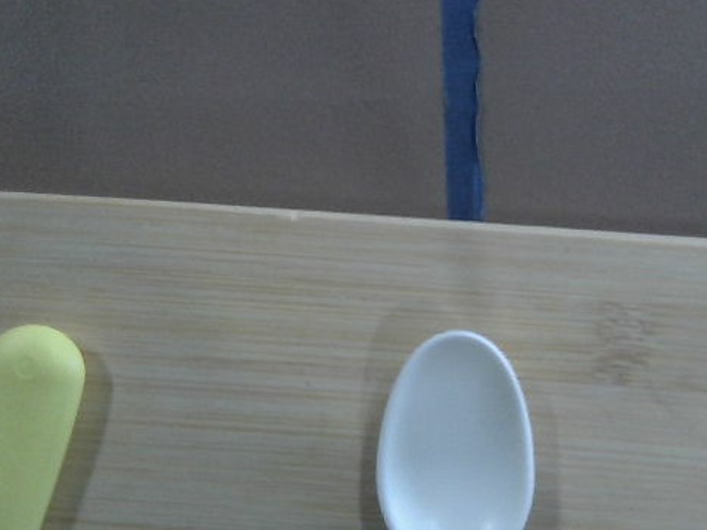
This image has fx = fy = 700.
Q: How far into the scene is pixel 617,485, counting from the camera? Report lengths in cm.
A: Around 15 cm.
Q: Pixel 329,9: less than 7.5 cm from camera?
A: No.
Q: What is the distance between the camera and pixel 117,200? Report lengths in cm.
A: Around 17 cm.
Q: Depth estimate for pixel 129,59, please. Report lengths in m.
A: Around 0.18 m.
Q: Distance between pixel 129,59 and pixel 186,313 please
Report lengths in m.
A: Around 0.07 m.
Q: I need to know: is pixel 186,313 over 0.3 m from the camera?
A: No.
